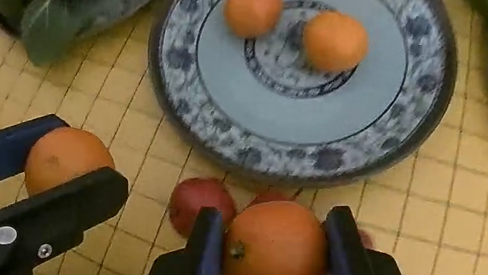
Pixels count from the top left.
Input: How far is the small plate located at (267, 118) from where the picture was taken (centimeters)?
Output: 22.3 cm
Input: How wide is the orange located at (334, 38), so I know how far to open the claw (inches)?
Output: 1.3 in
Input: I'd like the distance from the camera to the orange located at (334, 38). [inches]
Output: 8.3 in
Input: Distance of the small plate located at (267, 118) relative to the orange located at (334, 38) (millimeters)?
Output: 55 mm
